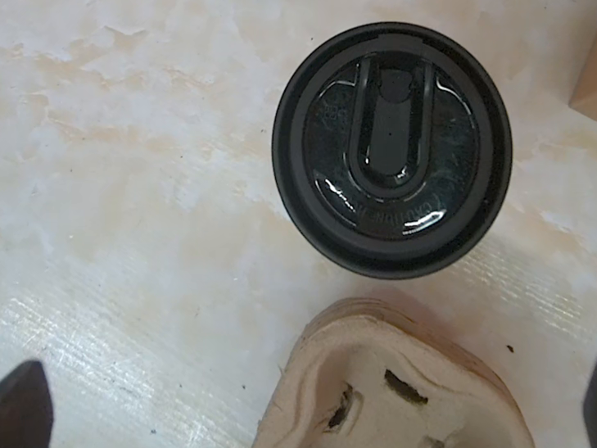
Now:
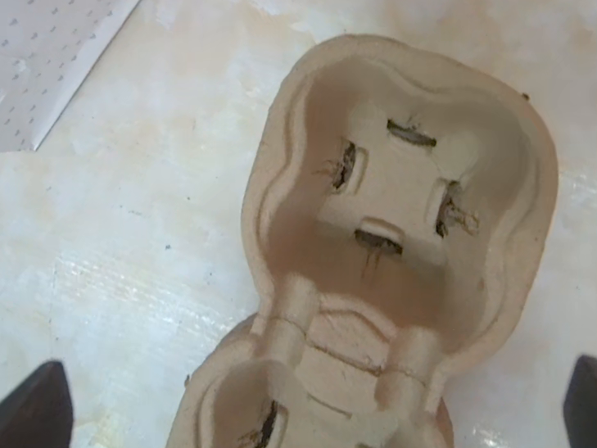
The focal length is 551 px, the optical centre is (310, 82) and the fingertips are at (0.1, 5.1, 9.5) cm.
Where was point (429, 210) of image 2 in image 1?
out of view
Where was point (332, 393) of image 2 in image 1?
out of view
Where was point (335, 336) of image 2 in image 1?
out of view
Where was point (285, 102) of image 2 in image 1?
[300, 370]
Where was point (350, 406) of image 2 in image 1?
out of view
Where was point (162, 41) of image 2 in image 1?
[178, 223]
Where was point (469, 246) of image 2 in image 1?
out of view
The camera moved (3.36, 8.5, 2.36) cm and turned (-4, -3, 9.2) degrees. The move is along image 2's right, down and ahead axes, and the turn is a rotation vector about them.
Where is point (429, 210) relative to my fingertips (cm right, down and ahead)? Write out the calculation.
In image 1: out of view, so can't triangulate
Depth ≈ 23.6 cm
Right of the camera ≈ 5.1 cm
Down from the camera ≈ 5.1 cm
From the fingertips = (right, down, depth) − fingertips = (5.1, 5.1, 23.6) − (0.1, 5.1, 9.5) = (5.0, 0.0, 14.1) cm
Between the fingers? no
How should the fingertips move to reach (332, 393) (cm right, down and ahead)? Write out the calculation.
In image 1: out of view, so can't triangulate
Depth ≈ 20.2 cm
Right of the camera ≈ 0.8 cm
Down from the camera ≈ 10.7 cm
From the fingertips = (right, down, depth) − fingertips = (0.8, 10.7, 20.2) − (0.1, 5.1, 9.5) = (0.7, 5.6, 10.7) cm
Between the fingers? no
